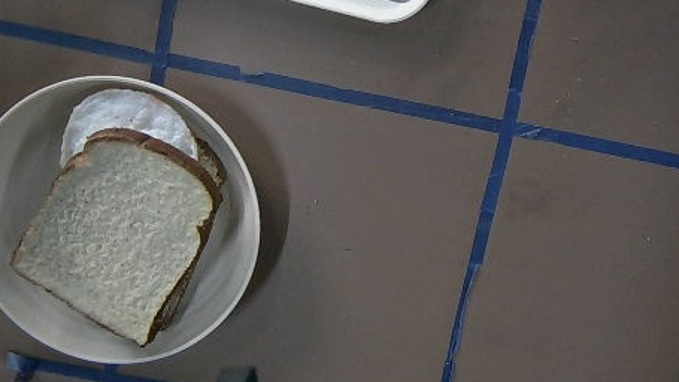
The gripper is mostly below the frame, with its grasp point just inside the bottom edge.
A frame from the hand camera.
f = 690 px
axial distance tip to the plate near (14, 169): 32.1 centimeters.
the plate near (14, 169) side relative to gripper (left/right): Left.
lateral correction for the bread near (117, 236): Left.
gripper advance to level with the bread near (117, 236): 29.3 centimeters.
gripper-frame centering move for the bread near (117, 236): 20.8 centimeters left / 4.6 centimeters down.
